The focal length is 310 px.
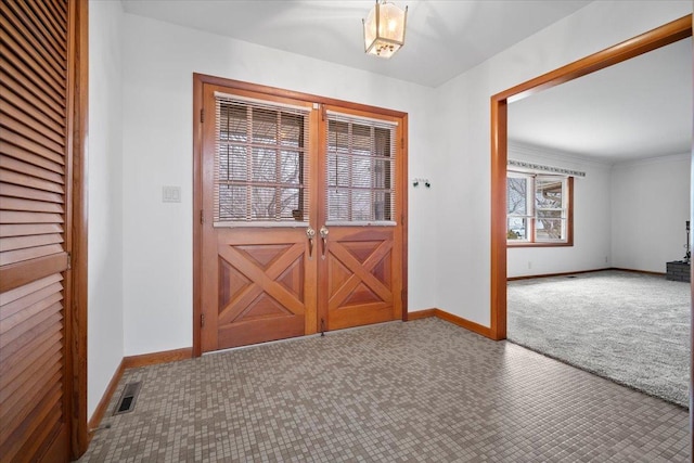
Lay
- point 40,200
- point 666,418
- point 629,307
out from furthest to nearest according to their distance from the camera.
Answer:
point 629,307 → point 666,418 → point 40,200

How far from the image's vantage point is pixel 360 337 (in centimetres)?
283

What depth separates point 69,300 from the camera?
1.31 m

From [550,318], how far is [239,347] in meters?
3.31

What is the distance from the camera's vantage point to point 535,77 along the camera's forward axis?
2.48m

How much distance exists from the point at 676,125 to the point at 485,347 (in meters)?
5.04

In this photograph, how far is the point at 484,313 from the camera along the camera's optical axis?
2.91 meters

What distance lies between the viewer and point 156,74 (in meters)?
2.31

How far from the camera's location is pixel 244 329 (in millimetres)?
2574

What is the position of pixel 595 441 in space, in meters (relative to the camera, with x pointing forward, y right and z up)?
(1.47, 1.18, -1.00)

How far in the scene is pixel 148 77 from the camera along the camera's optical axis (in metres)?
2.29

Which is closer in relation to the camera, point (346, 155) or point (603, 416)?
point (603, 416)

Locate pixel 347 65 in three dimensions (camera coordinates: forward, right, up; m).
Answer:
(3.00, 0.01, 1.61)

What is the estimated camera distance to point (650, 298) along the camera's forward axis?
14.6 feet

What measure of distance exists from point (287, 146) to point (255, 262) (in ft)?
3.47

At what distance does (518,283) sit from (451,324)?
125 inches

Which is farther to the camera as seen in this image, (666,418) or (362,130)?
(362,130)

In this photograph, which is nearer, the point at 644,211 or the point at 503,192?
the point at 503,192

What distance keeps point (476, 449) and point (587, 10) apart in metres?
2.83

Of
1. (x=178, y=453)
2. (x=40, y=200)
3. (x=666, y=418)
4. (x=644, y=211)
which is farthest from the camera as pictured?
(x=644, y=211)

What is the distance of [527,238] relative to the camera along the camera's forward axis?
636 cm

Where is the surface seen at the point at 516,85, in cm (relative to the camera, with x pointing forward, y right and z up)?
(263, 145, 125)

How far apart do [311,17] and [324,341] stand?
2.61 metres
